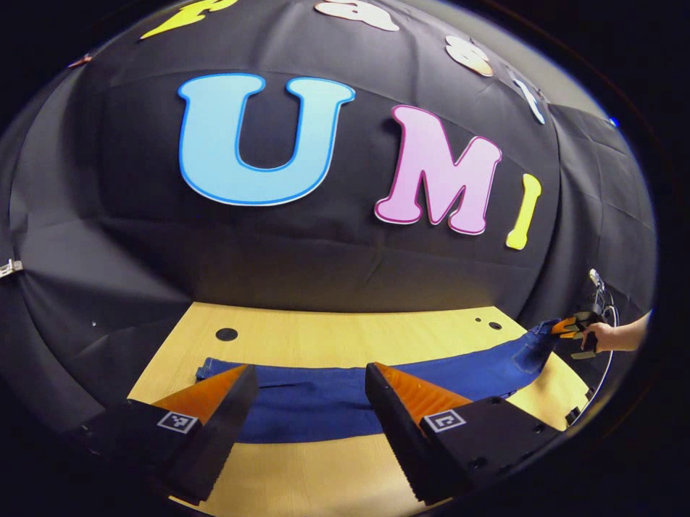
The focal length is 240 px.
The worktop located at (327, 330) or the point at (396, 149): which one is nearer the camera?
Checking the worktop located at (327, 330) against the point at (396, 149), the one with less depth is the point at (396, 149).
Could you estimate how far the point at (268, 230) is from the camera? I need it in cm.
Relative to the camera, the point at (268, 230) sits at a depth of 42.8 cm.
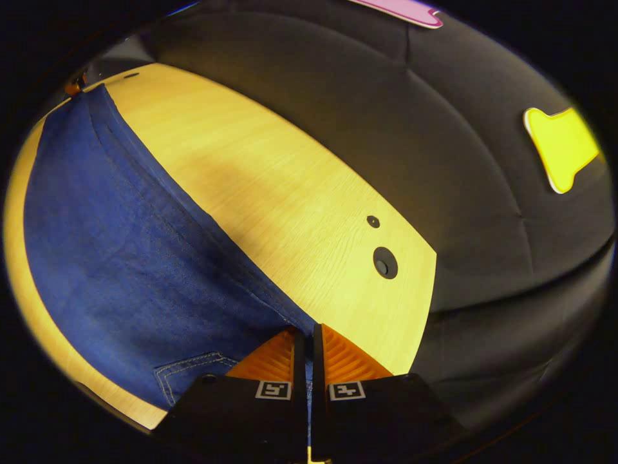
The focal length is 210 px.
The point at (347, 148) or the table located at (279, 193): which one is nearer the camera?
Checking the point at (347, 148) against the table located at (279, 193), the one with less depth is the table located at (279, 193).
Could you estimate how far the point at (285, 225) is from the camera? I need it in cm.
Relative to the camera, the point at (285, 225) sits at a depth of 22.1 cm.
